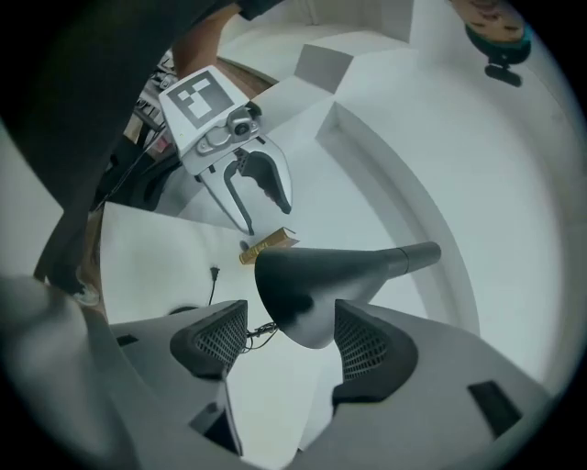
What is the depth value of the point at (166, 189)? 54.3 centimetres
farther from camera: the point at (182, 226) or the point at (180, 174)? The point at (180, 174)
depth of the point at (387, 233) 51.3 centimetres
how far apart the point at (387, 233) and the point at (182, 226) 74.3 centimetres
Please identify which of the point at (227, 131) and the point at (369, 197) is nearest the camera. The point at (227, 131)
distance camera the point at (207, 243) 42.7 centimetres
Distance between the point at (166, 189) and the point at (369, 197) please 97.2 centimetres
